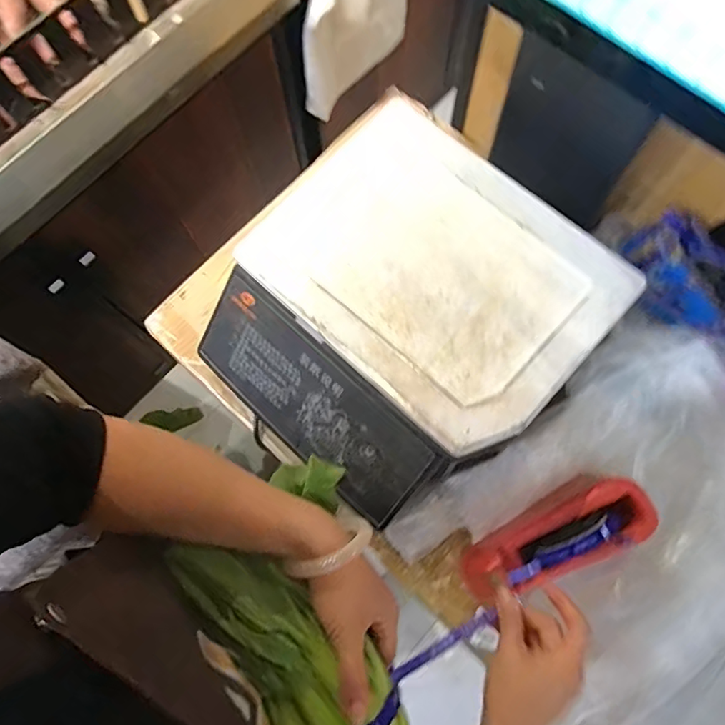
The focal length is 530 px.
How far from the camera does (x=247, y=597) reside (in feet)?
1.290

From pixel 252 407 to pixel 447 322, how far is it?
28.1 cm

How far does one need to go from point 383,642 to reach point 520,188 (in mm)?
485

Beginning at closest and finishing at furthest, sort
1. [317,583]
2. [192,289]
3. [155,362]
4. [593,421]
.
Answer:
[317,583] < [593,421] < [192,289] < [155,362]

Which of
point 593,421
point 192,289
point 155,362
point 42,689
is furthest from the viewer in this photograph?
point 155,362

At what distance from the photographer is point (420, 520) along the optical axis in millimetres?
641

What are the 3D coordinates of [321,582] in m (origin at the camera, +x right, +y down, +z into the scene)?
(-0.031, 0.165, 0.401)

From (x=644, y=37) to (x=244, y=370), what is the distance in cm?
50.4

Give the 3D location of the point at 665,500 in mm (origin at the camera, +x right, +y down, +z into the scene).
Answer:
(369, 168, 651)

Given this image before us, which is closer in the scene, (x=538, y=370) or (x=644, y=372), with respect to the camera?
(x=538, y=370)

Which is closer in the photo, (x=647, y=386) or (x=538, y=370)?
(x=538, y=370)

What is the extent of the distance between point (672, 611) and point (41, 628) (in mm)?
651

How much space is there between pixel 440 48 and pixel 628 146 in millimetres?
826

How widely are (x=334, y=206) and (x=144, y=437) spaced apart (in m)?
0.341

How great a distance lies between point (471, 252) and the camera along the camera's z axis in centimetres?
57.8

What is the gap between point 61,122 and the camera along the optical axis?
772mm

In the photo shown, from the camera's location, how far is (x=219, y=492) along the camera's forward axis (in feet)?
1.199

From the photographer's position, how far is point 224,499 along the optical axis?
1.203 feet

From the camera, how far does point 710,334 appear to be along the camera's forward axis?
644mm

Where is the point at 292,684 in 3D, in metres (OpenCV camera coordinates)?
(-0.050, 0.233, 0.386)

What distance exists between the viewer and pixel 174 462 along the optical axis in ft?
1.171

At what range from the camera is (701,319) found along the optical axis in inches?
25.20

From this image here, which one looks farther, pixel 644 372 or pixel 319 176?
pixel 644 372
